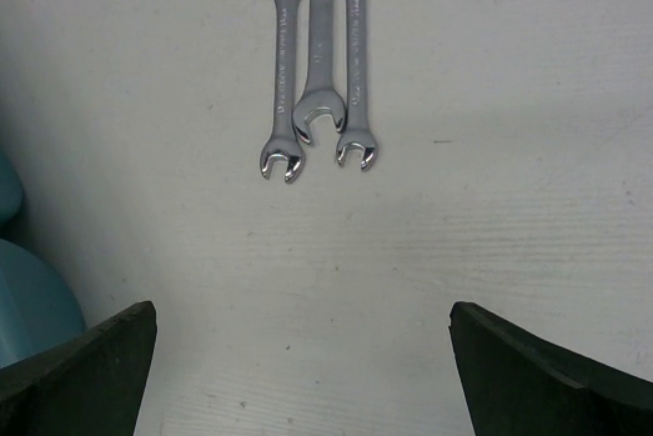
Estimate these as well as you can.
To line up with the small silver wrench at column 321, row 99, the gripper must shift right.
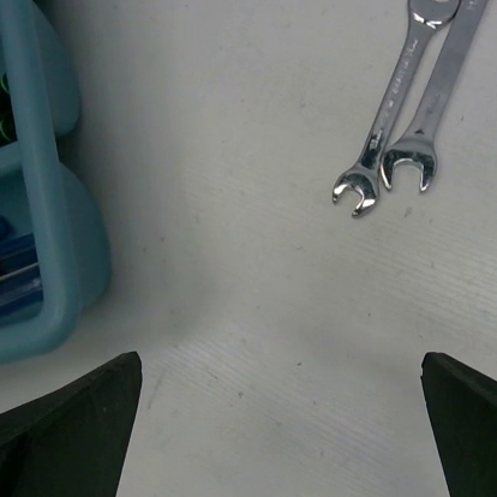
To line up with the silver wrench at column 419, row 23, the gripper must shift right.
